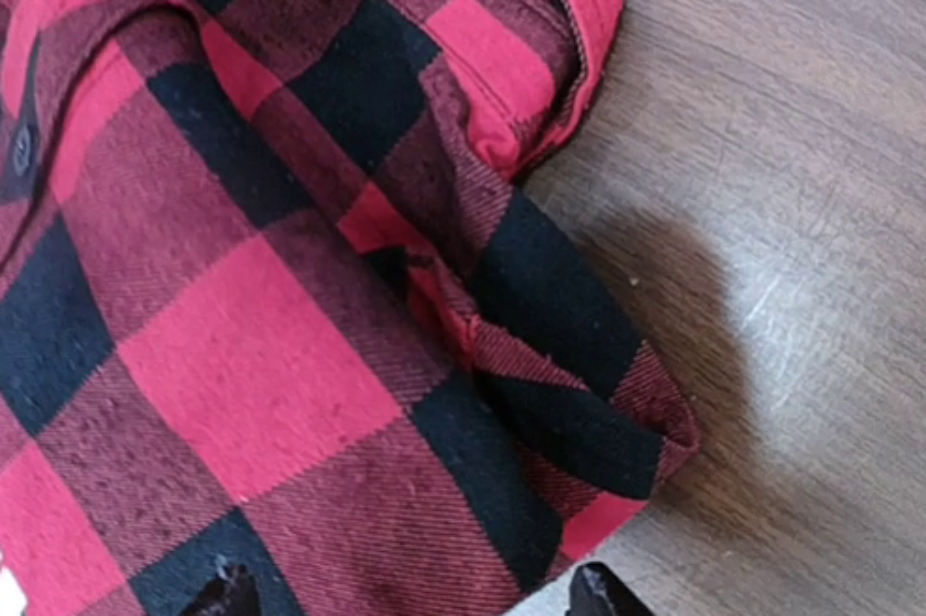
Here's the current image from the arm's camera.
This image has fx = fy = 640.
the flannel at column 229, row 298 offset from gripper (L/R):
33 millimetres to the left
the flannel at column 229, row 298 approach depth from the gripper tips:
36 millimetres
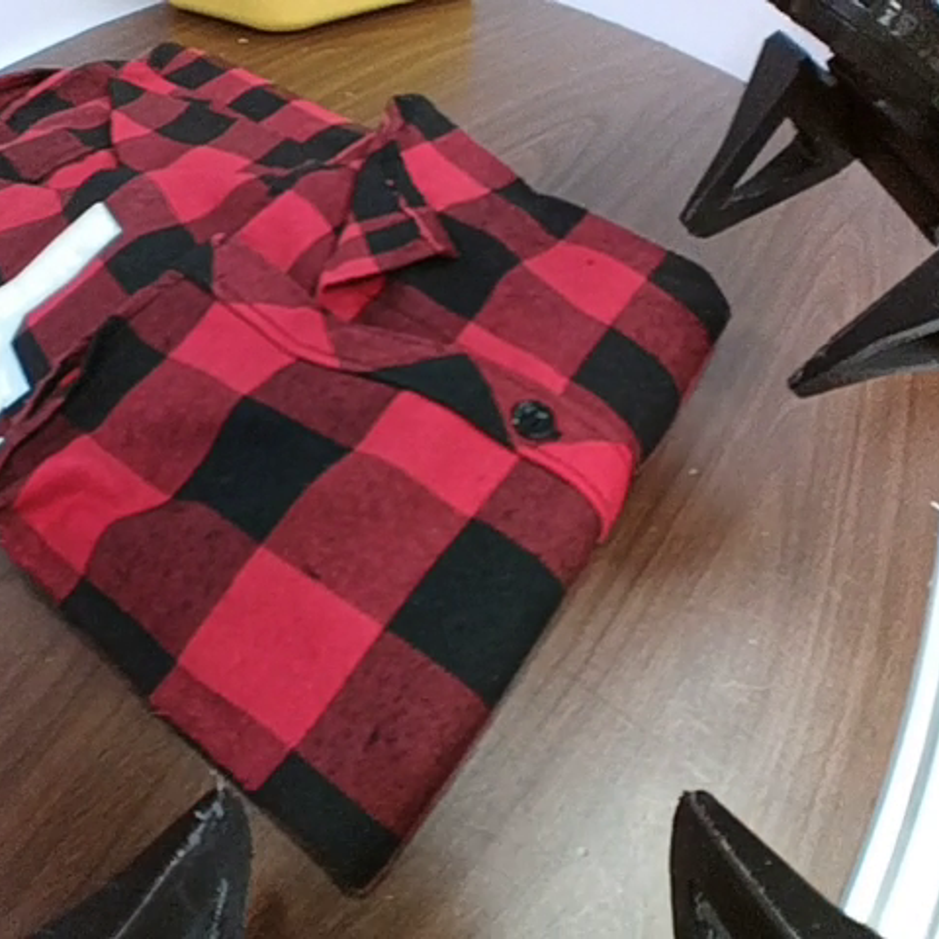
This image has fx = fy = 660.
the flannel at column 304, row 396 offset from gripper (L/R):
46 millimetres to the left
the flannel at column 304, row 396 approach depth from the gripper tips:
120 millimetres
